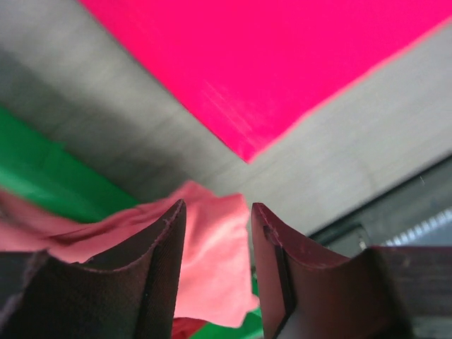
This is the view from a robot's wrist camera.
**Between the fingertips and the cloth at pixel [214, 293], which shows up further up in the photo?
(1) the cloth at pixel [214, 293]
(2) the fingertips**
2

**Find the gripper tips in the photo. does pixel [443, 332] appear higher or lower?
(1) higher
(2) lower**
2

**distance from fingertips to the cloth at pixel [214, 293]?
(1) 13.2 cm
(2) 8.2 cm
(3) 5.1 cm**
2

